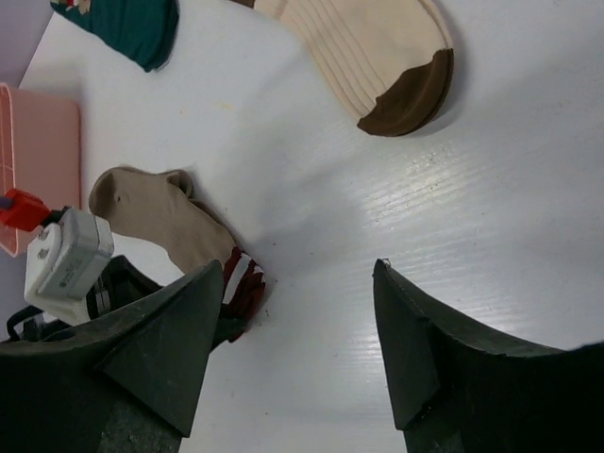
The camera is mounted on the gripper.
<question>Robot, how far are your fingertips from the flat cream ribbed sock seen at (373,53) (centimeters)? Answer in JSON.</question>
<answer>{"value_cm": 16.2}</answer>
